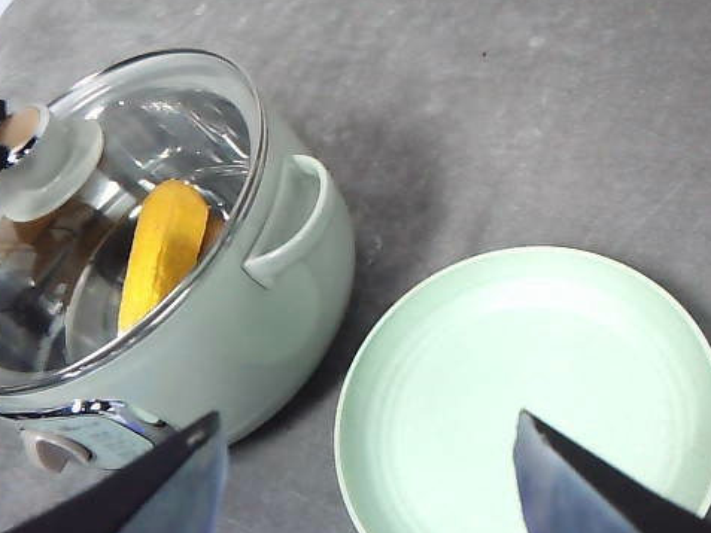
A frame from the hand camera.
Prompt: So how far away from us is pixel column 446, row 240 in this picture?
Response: 45.3 centimetres

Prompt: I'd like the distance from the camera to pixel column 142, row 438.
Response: 36.4 centimetres

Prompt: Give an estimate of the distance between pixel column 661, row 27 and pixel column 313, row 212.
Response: 29.2 centimetres

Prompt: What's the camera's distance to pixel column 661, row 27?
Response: 47.3 centimetres

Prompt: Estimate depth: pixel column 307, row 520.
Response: 38.8 centimetres

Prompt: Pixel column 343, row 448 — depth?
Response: 37.4 centimetres

